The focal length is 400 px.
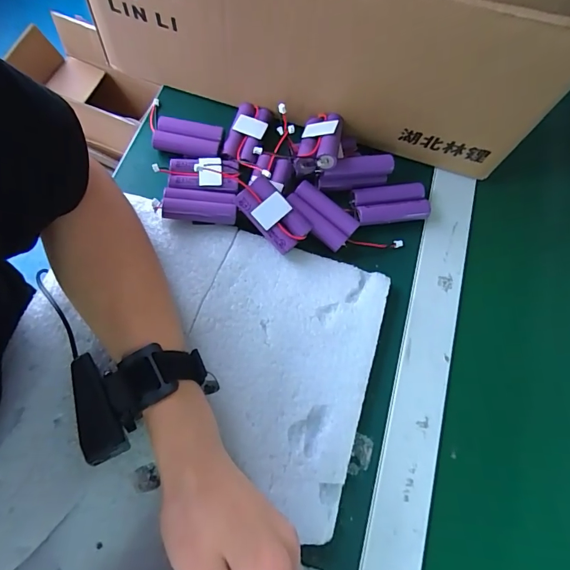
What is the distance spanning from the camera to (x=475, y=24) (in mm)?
281

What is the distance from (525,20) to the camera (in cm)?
27.0

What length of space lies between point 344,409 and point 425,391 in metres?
0.072

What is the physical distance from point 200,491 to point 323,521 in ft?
0.342

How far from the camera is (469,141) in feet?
1.239

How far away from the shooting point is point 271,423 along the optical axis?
313 millimetres

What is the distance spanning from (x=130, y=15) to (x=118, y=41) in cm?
4.4

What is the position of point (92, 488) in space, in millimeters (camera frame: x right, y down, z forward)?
(-136, 143, 274)

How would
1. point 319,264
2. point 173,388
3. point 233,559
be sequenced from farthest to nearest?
point 319,264 > point 173,388 > point 233,559

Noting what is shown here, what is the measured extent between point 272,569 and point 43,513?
156 mm

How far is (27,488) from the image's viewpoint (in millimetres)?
258

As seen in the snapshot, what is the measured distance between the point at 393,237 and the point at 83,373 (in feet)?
0.949

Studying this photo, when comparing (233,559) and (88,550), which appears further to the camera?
(88,550)

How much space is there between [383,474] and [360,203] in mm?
227

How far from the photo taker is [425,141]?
15.32 inches

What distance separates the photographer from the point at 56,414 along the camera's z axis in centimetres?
28.3

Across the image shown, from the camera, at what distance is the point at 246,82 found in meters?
0.401

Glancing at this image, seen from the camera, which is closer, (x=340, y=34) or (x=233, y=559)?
(x=233, y=559)

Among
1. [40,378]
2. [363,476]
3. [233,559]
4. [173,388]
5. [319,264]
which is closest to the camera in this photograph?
[233,559]

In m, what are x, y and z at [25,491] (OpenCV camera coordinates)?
(-0.176, 0.139, 0.257)

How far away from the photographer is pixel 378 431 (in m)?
0.332

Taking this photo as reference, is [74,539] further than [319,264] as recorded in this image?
No

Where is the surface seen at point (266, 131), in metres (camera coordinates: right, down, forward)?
(-0.020, -0.152, 0.394)
